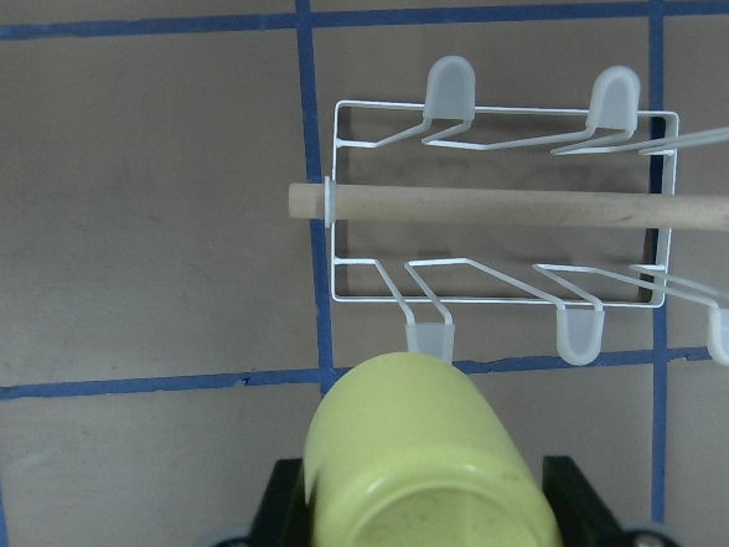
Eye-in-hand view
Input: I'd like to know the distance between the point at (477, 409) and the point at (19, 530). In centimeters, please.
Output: 40.7 centimeters
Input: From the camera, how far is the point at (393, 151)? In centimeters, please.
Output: 39.1 centimeters
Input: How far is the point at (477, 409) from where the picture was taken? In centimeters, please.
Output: 15.7 centimeters
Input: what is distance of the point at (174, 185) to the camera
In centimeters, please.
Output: 39.2 centimeters
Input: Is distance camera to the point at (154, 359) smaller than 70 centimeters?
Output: yes
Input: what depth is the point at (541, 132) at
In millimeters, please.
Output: 391 millimeters
